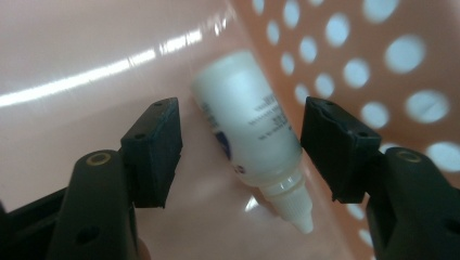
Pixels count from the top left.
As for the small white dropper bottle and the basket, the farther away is the small white dropper bottle.
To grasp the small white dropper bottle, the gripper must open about 29 mm.
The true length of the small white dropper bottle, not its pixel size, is 82 mm.
